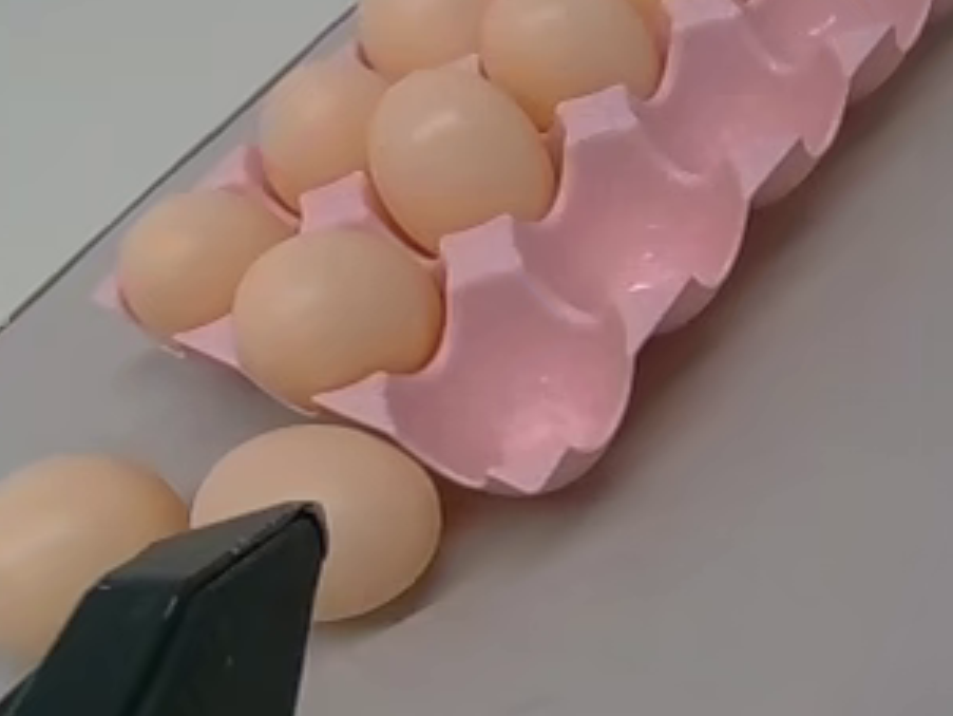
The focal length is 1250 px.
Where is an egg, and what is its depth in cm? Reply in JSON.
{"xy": [381, 502], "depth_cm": 23.5}
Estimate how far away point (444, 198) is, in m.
0.27
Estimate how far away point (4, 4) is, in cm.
47.3
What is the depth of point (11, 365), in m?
0.33
